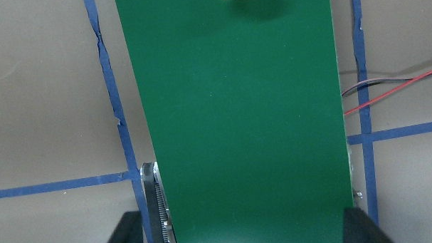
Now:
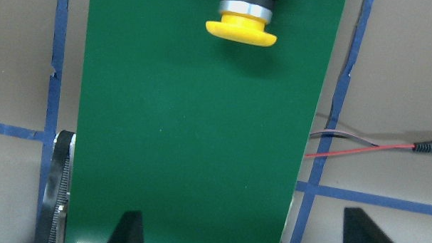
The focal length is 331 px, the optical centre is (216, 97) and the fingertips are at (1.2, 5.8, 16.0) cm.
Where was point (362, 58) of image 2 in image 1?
[366, 9]
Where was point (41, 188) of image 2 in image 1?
[143, 216]
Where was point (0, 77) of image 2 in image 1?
[80, 140]
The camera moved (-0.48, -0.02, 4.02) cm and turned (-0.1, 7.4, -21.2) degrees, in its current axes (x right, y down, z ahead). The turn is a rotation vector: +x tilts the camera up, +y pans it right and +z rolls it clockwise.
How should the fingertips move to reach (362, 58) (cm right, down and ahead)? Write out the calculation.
Match in image 1: (366, 9)
Lens distortion: small
Without the rotation = (366, 9) rotated by (0.1, -7.4, 21.2) degrees = (338, 63)
Disparity in x = 338 - 362 = -24 px
Pixels from centre = 338 - 216 = 122 px
Depth = (focal length * move right - pixels from centre * move ahead) / disparity = (331 * (-0.48) - 122 * 4.02) / (-24) = (-158.88 - 490.44) / (-24) = -649.32 / (-24) = 27.1 cm
Right of the camera = (x - centre x) * depth / focal length = (362 - 216) * 27.1 / 331 = 12.0 cm
Down from the camera = (y - centre y) * depth / focal length = (58 - 97) * 27.1 / 331 = -3.2 cm
Offset = (right, down, depth) - fingertips = (12.0, -3.2, 27.1) - (1.2, 5.8, 16.0) = (10.8, -9.0, 11.1) cm
Between the fingers? no
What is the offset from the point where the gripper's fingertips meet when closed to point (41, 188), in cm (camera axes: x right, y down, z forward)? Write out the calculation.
Match in image 1: (143, 216)
Lens distortion: small
Without the rotation = (143, 216) rotated by (0.1, -7.4, 21.2) degrees = (57, 177)
Disparity in x = 57 - 41 = 16 px
Pixels from centre = 57 - 216 = -159 px
Depth = (focal length * move right - pixels from centre * move ahead) / disparity = (331 * (-0.48) - (-159) * 4.02) / 16 = (-158.88 - (-639.18)) / 16 = 480.3 / 16 = 30.0 cm
Right of the camera = (x - centre x) * depth / focal length = (41 - 216) * 30.0 / 331 = -15.9 cm
Down from the camera = (y - centre y) * depth / focal length = (188 - 97) * 30.0 / 331 = 8.2 cm
Offset = (right, down, depth) - fingertips = (-15.9, 8.2, 30.0) - (1.2, 5.8, 16.0) = (-17.1, 2.4, 14.0) cm
Between the fingers? no
